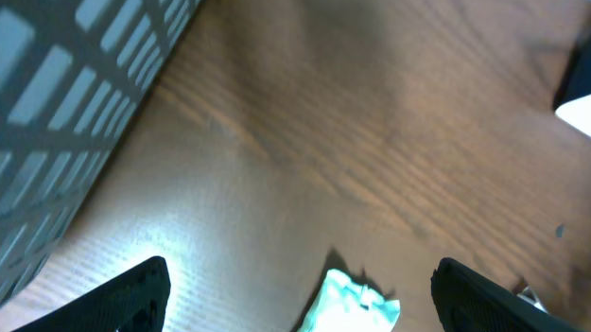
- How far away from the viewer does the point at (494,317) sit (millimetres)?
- 66 millimetres
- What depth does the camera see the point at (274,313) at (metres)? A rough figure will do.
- 0.28 metres
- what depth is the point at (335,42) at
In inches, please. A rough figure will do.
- 12 inches
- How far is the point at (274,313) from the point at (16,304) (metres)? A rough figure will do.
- 0.20 metres
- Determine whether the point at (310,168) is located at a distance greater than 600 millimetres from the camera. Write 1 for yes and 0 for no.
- 0
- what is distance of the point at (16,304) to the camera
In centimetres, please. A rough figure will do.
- 24 centimetres
